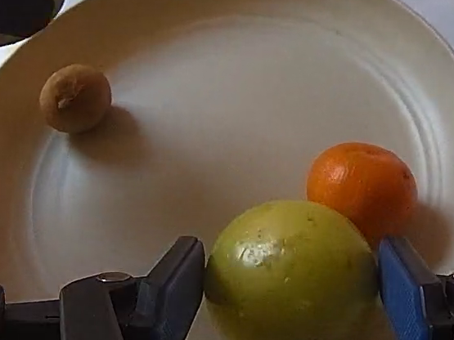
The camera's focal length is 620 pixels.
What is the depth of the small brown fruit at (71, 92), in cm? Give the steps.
Physical size ≈ 2.6 cm
Opposite edges: (60, 68), (90, 129)
Size in the image = sqrt((90 - 60)^2 + (129 - 68)^2) = 68 px
Depth = focal length * physical size / size in the image = 620 * 2.6 / 68 = 23.7 cm
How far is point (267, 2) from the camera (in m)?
0.27
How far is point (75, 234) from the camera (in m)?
0.21
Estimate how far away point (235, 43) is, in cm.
26.2
